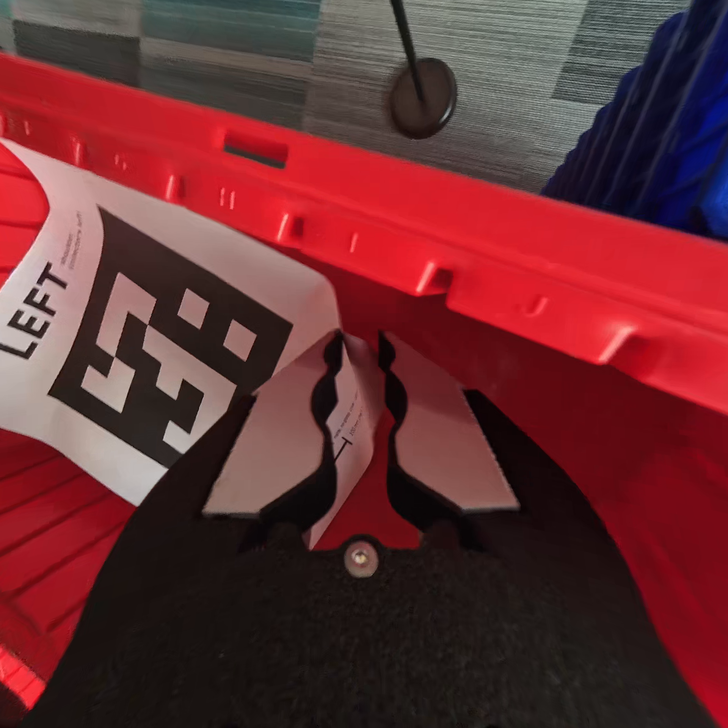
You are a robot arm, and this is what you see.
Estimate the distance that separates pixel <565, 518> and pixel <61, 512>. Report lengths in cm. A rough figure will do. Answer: approx 32 centimeters
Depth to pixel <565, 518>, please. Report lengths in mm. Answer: I'd estimate 62 millimeters.
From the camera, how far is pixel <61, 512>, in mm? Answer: Approximately 228 millimeters.
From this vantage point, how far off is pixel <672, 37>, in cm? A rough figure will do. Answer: It's 33 centimeters away.
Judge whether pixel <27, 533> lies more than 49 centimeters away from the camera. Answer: nope
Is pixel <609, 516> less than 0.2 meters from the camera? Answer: yep
